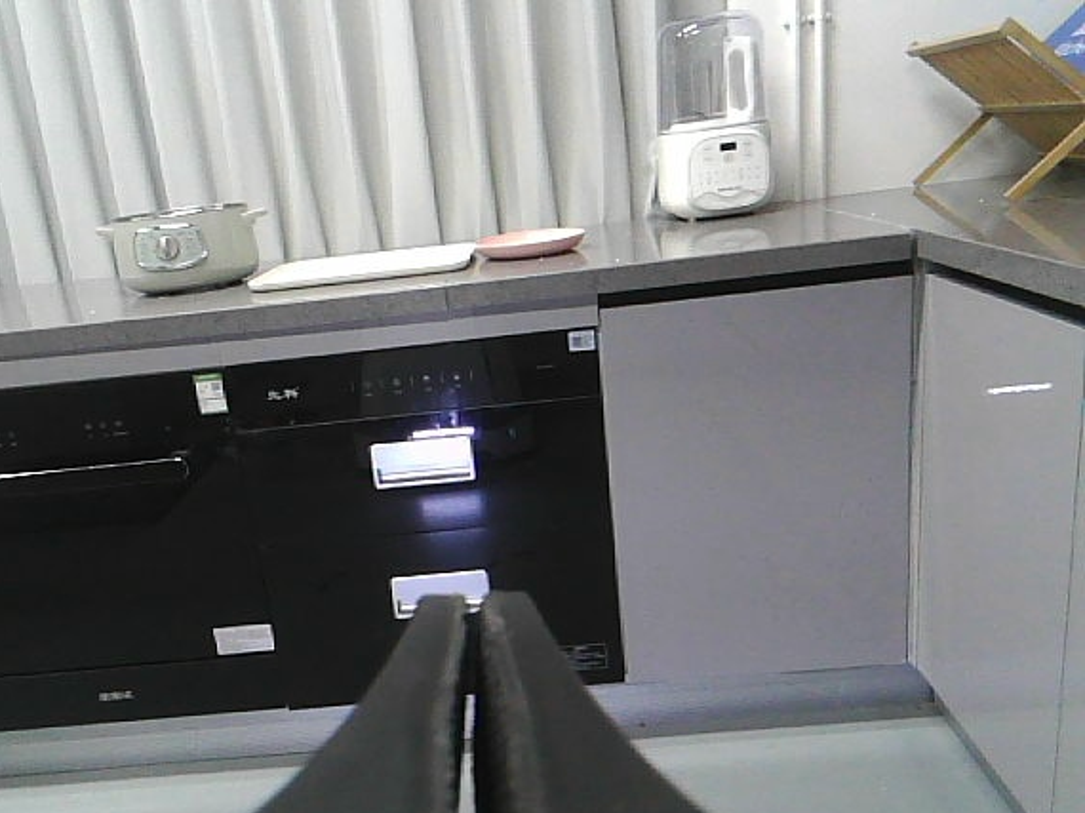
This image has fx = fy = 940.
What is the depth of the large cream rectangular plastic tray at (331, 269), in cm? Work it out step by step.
Real size: about 38.2 cm
Edges: (251, 279), (470, 254)
Size in the image = sqrt((470 - 251)^2 + (279 - 254)^2) = 220 px
Distance from the camera = focal length * real size / size in the image = 940 * 38.2 / 220 = 163.2 cm
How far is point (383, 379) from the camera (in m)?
1.480
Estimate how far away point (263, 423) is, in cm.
150.9
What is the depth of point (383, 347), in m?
1.461
